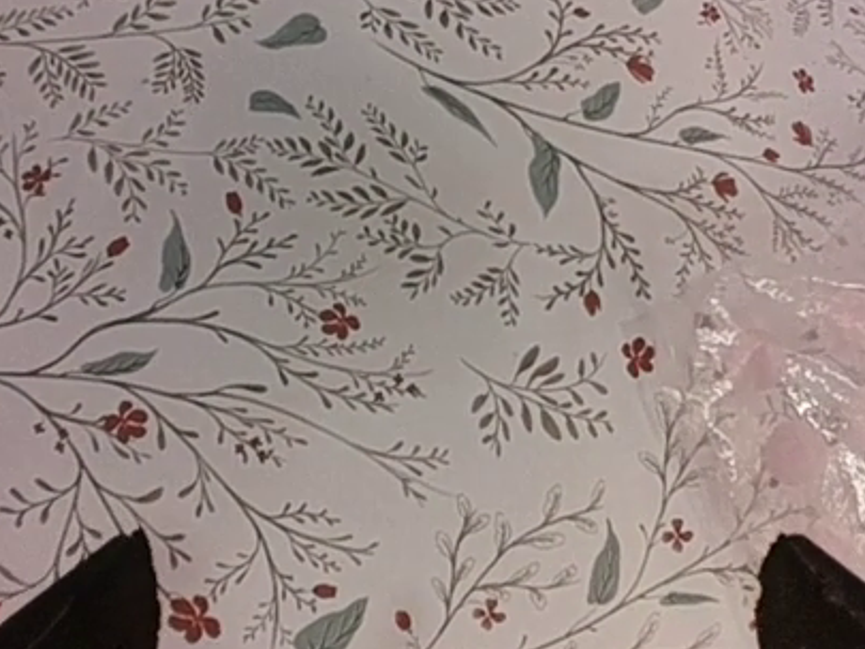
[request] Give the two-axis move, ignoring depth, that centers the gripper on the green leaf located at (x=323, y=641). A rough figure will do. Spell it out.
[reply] Left: five centimetres and down: fifteen centimetres
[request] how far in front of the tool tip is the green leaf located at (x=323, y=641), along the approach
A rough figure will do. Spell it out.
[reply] Eight centimetres
